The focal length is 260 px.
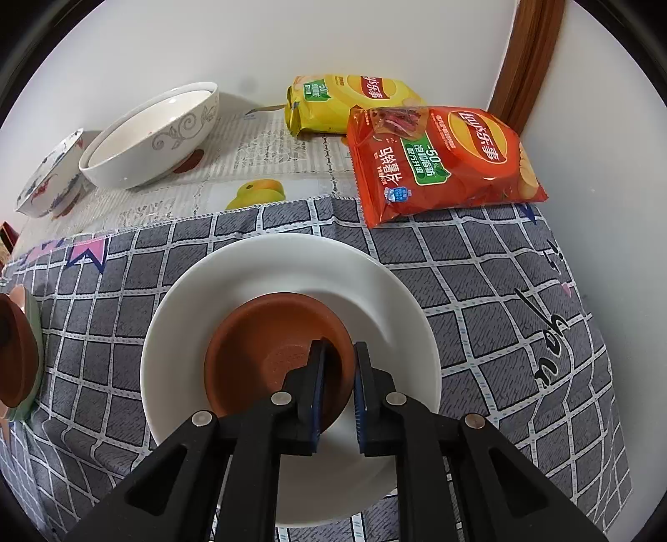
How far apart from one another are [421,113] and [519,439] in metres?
0.258

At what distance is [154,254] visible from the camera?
17.2 cm

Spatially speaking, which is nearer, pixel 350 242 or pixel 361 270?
pixel 361 270

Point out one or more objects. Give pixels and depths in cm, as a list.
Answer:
- white bowl [250, 275]: 11.8 cm
- yellow snack bag [346, 100]: 22.4 cm
- red chip bag [442, 163]: 16.7 cm

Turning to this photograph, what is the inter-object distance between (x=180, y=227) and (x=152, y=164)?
0.279ft

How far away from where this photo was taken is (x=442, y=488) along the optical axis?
4.2 cm

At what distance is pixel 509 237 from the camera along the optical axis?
199 millimetres

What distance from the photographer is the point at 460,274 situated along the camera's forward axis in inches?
6.91

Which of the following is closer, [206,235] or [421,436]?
[421,436]

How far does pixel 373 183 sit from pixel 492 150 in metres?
0.119

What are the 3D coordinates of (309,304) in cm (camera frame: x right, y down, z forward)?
(-1.3, 0.9, 11.6)

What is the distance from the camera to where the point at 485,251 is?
187 millimetres

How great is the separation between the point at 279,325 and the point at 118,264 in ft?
0.581

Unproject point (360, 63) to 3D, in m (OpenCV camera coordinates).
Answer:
(0.032, -0.318, 0.269)

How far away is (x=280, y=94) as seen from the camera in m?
0.296

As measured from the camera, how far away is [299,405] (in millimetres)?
77

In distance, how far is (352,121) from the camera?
197mm
